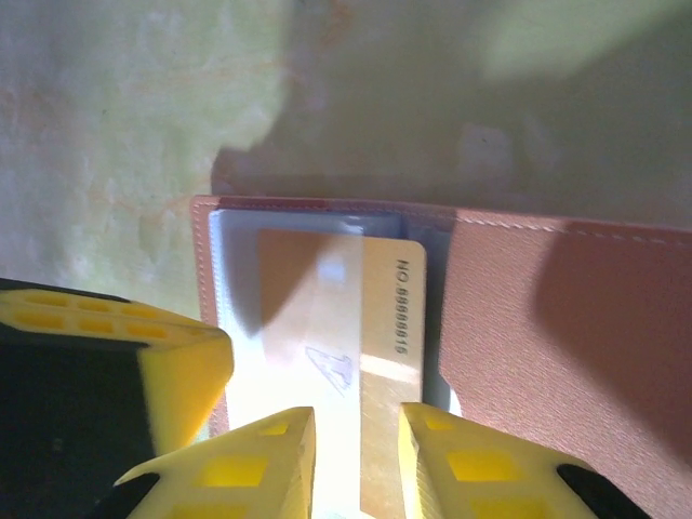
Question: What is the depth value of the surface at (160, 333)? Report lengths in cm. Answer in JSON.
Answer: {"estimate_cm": 11.6}

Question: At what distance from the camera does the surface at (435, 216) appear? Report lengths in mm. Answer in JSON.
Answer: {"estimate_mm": 107}

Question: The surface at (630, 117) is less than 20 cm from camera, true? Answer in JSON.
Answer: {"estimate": true}

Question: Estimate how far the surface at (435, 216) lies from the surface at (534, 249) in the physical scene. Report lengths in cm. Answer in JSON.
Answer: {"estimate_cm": 2.5}

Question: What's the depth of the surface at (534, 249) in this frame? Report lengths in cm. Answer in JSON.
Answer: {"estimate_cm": 9.5}

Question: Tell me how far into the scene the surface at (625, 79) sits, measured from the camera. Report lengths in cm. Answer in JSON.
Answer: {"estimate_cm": 8.7}

